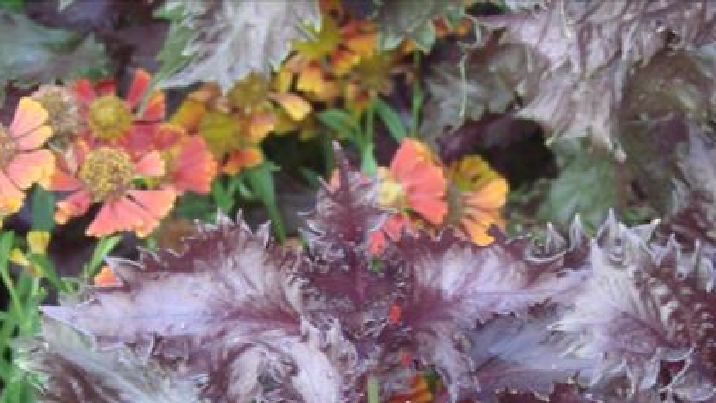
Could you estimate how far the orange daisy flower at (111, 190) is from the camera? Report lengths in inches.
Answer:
Around 32.1 inches.
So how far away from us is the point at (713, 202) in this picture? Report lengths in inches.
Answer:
About 31.1 inches from the camera.
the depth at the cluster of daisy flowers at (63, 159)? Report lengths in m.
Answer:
Its depth is about 0.828 metres.
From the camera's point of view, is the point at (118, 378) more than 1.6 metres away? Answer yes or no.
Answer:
no
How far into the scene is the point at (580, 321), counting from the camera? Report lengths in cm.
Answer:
I'd estimate 69.8 centimetres.
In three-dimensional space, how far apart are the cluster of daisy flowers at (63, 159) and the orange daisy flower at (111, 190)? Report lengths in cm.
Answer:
Around 2.7 centimetres.
